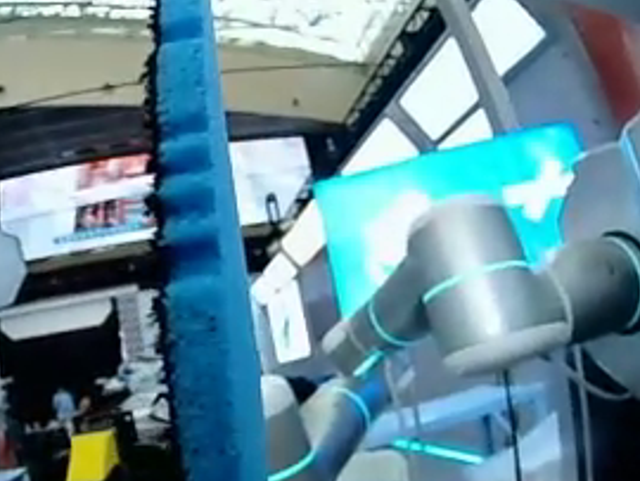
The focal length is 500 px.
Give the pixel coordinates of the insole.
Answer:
(214, 385)

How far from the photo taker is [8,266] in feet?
14.01

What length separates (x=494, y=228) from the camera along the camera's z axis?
1.620 ft

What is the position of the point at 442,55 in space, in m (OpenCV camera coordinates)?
(0.972, -1.464, 3.680)

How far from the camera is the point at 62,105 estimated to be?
5.16m

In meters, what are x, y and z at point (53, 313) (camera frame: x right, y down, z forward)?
(-3.786, 0.958, 6.380)

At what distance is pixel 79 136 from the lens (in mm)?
5968

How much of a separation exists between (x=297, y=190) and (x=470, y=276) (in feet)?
21.58

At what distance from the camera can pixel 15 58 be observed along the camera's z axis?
4.72 m

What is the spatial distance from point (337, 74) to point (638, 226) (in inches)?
242.11

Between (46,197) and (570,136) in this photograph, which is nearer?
(570,136)

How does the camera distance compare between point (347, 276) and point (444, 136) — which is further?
point (444, 136)

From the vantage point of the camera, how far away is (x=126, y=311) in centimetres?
658.2

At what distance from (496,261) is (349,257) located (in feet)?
4.49

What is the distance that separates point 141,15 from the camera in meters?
5.01

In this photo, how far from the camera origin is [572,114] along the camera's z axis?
255.2 centimetres

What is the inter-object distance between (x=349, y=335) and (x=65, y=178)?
6.75 meters
